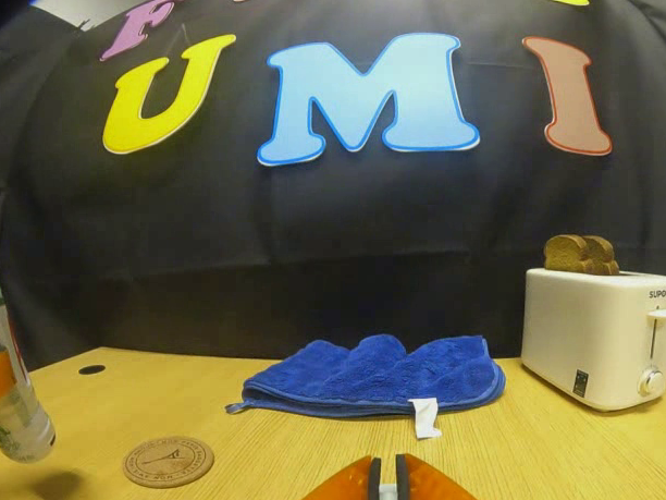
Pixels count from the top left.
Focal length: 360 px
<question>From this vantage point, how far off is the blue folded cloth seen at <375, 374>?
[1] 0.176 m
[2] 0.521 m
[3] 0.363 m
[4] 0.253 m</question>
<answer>[3] 0.363 m</answer>
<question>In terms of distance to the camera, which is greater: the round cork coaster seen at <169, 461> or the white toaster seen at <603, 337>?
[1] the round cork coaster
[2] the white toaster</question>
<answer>[2] the white toaster</answer>
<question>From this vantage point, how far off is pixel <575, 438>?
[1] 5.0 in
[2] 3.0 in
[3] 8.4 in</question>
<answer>[3] 8.4 in</answer>
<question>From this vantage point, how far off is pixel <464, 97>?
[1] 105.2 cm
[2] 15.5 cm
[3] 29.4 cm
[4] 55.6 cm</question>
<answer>[4] 55.6 cm</answer>
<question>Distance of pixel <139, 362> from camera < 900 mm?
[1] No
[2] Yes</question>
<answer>[2] Yes</answer>
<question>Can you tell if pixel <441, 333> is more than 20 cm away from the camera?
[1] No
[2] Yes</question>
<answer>[2] Yes</answer>
